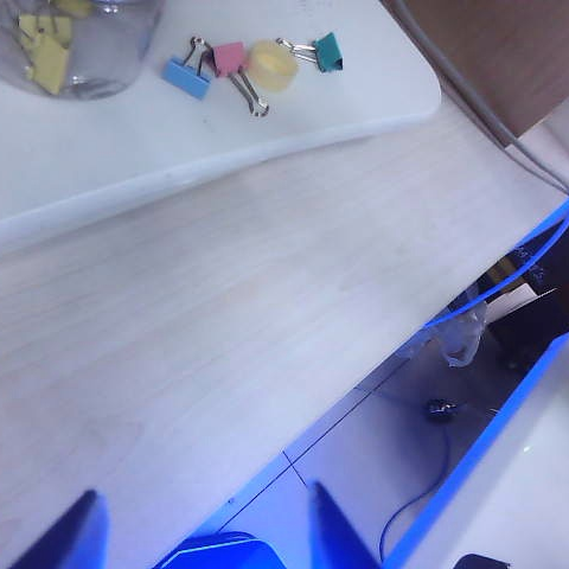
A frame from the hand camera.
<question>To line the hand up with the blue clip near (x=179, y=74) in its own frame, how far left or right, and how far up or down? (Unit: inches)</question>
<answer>Left by 1.5 inches and up by 1.4 inches.</answer>
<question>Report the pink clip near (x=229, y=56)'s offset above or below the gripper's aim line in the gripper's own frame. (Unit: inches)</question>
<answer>Up by 1.7 inches.</answer>
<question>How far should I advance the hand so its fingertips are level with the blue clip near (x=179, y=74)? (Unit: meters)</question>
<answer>0.259 meters.</answer>
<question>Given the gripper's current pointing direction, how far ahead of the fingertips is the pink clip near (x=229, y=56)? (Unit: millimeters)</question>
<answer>291 millimeters.</answer>
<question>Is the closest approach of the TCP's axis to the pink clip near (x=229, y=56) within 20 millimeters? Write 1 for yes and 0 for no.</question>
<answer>0</answer>
